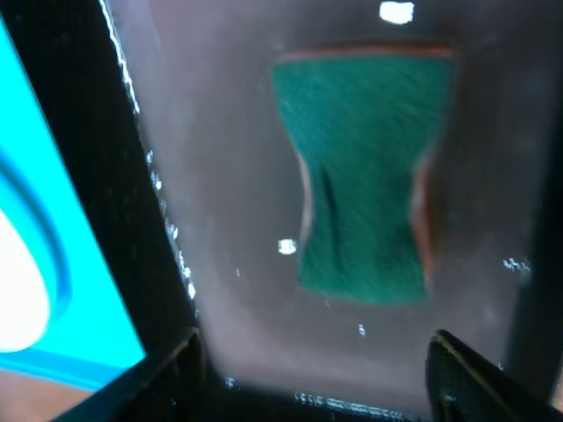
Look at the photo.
### Where does the green sponge at (361, 95) lie vertically with respect to the gripper's line of approach, according to the wrist camera, in cm? Digits only. Count up as positive.
+5.5

### I need to line up with the green sponge at (361, 95). How far sideways, in cm? Digits only. Count right as positive.
+1.4

### Along the gripper's pointing direction, would the green sponge at (361, 95) lie beyond a 3 centimeters advance?
yes

